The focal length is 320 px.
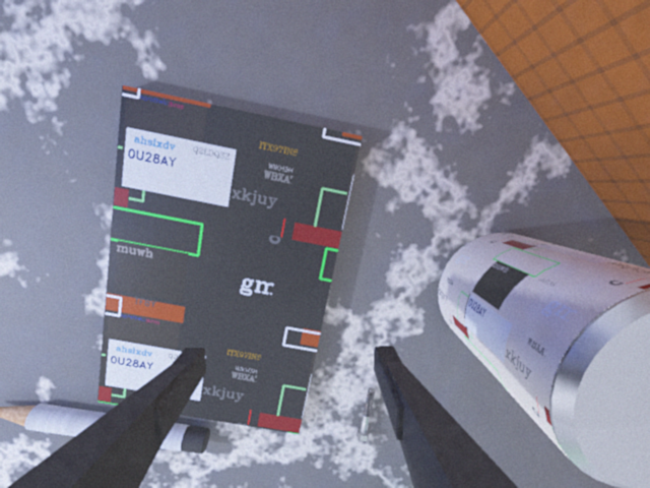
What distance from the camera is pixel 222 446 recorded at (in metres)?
0.227

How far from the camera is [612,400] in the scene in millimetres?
99

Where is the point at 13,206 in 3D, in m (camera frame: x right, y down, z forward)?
(-0.188, -0.022, 0.194)

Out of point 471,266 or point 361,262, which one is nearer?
point 471,266

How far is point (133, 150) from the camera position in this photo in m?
0.180

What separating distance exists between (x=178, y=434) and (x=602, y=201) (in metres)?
0.308

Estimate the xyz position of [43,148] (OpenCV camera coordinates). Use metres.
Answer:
(-0.165, -0.056, 0.188)

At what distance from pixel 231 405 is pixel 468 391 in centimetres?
16.2

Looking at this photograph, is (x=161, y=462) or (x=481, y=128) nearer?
(x=481, y=128)

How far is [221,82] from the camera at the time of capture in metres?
0.182

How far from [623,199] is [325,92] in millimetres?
181

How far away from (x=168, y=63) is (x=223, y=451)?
25.4 centimetres

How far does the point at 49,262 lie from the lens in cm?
20.0

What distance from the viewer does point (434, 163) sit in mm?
192

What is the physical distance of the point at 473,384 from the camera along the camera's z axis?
221 mm

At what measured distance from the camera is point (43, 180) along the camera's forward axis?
0.627 feet

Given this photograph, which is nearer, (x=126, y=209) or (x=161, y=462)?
(x=126, y=209)
